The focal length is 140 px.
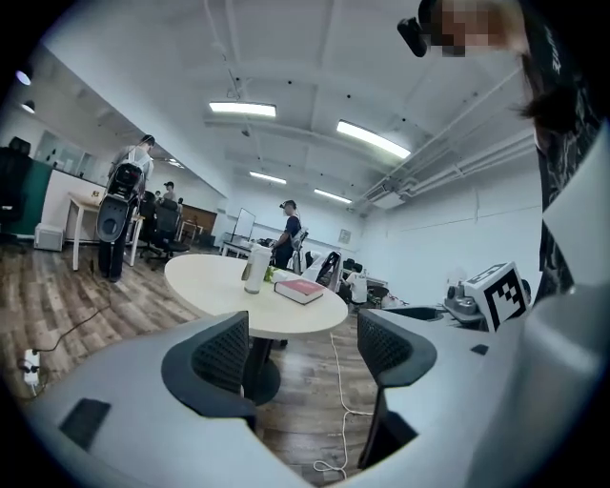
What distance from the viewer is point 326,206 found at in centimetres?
575.8

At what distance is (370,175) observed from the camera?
3.745 meters

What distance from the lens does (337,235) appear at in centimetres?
573.9

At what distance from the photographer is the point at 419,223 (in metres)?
2.877

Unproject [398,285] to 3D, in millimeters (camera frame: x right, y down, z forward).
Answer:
(2215, 1015, 2999)

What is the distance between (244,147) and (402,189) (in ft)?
15.009

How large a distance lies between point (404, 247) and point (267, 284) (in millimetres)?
3640

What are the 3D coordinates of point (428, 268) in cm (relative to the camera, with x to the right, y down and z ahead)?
(243.3, 50.8, 232.6)

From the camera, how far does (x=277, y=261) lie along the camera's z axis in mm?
2284

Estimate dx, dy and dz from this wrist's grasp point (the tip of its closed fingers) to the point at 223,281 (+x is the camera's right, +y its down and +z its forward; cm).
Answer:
(-37.2, 12.1, 47.4)

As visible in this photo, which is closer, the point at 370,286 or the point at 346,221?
the point at 370,286

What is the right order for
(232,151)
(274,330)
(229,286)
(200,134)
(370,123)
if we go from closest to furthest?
(274,330)
(229,286)
(370,123)
(200,134)
(232,151)

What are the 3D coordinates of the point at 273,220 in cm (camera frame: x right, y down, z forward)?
(-126.3, -86.9, 557.0)

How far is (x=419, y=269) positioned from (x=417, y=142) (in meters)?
2.623

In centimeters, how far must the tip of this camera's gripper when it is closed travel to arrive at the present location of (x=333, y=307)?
63.5

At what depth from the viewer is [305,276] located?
1.381m

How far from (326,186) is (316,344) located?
15.974 ft

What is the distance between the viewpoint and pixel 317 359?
1.200 m

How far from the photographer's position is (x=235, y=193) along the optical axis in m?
5.433

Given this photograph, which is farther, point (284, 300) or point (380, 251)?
point (380, 251)

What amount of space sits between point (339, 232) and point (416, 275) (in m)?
3.515

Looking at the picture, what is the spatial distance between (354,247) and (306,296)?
5.539 metres

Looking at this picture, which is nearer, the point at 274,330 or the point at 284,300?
the point at 274,330

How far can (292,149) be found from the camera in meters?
3.598

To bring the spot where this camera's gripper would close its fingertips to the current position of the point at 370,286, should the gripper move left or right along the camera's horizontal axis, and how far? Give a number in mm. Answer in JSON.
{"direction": "right", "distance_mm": 1535}

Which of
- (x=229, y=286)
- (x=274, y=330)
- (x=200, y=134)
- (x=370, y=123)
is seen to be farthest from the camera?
(x=200, y=134)

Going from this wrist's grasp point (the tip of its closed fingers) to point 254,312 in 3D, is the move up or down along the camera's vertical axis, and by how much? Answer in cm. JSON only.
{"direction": "down", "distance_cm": 16.9}
